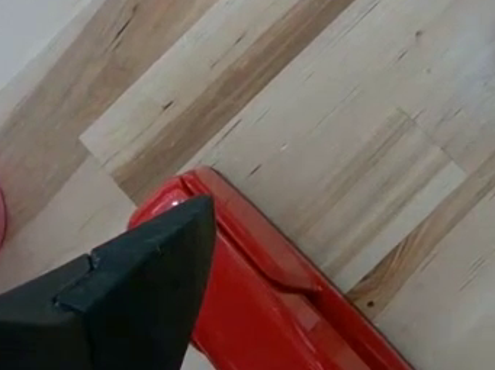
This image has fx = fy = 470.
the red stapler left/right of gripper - Left
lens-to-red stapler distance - 150 millimetres
